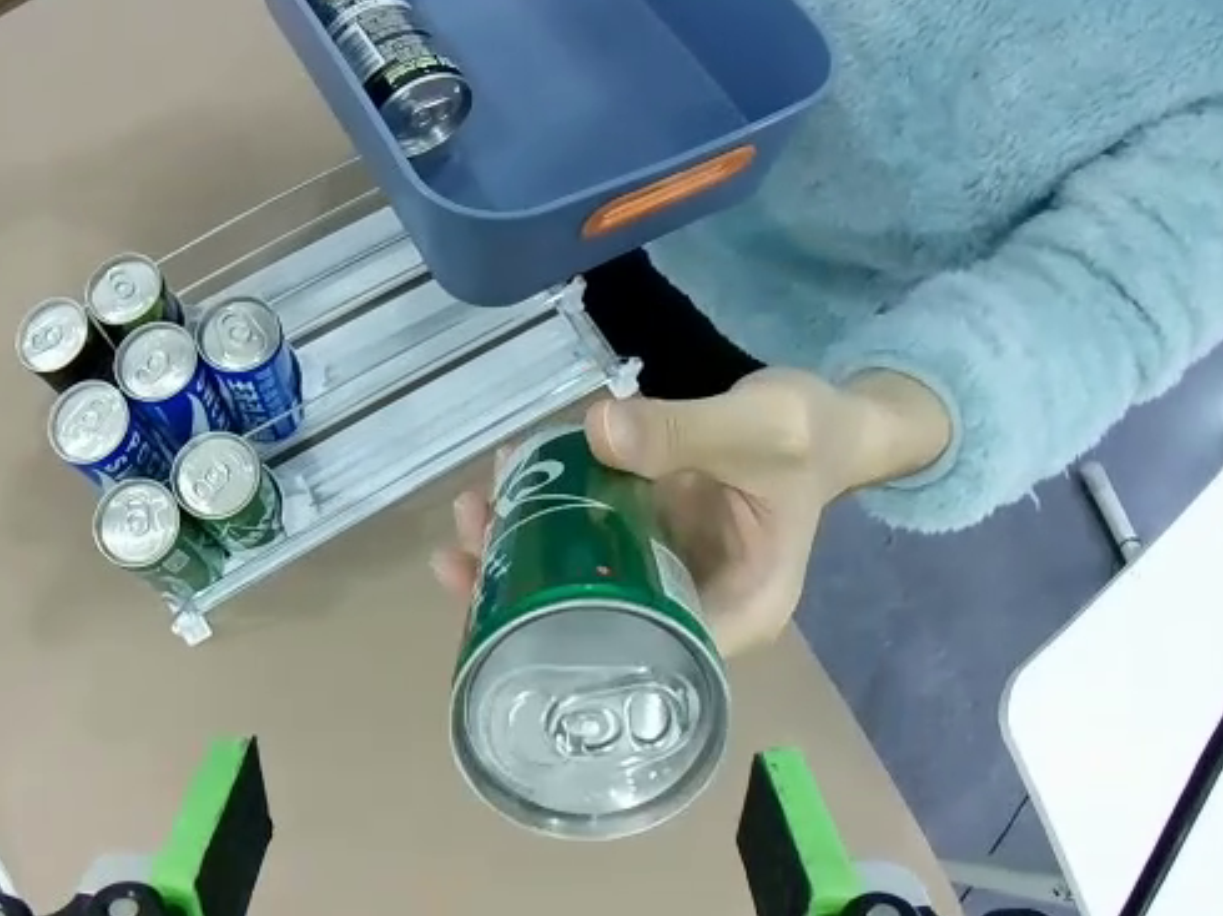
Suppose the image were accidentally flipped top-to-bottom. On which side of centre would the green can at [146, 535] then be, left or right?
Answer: left
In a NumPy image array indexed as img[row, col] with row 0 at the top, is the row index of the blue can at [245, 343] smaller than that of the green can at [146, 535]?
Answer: yes
